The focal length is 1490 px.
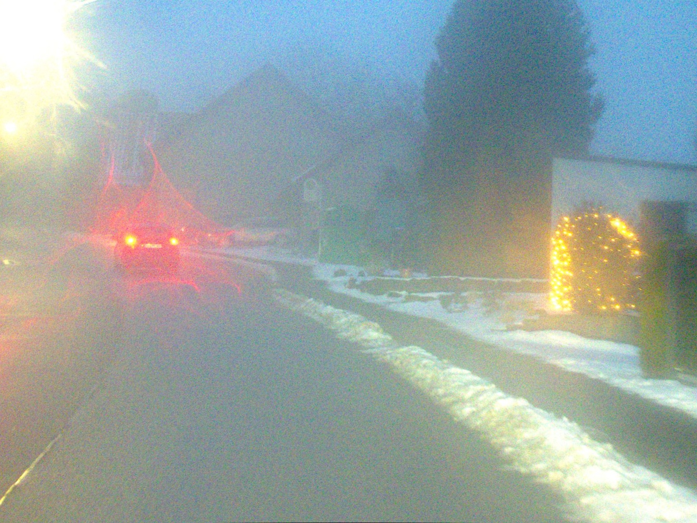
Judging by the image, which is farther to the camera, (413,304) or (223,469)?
(413,304)

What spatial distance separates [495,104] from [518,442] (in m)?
28.7

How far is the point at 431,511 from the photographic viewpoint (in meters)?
8.43

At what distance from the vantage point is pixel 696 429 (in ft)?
38.7

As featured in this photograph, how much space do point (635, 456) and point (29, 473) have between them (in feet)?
13.1

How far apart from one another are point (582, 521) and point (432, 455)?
8.53 ft

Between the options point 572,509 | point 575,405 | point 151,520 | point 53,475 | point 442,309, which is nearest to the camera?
point 151,520

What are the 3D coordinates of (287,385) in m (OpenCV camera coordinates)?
(-0.61, 1.24, 14.99)

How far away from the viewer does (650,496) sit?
8.35 meters

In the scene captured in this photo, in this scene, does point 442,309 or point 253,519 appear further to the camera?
point 442,309

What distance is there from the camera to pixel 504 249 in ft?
129

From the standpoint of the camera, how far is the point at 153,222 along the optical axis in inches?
1729

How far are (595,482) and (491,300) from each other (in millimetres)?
19066

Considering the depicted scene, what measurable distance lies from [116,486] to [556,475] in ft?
9.09

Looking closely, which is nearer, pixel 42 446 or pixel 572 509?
pixel 572 509

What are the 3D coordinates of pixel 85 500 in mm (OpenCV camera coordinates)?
(-1515, 1365, 8583)

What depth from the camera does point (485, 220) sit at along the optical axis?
129 feet

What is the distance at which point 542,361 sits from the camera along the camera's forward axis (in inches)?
711

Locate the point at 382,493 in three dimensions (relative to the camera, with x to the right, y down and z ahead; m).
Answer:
(0.21, 1.40, 9.10)

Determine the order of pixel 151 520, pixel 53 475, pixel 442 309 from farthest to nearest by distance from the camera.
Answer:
pixel 442 309
pixel 53 475
pixel 151 520

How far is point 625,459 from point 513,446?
3.85ft

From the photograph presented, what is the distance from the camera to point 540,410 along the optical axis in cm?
1175

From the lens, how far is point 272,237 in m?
70.7
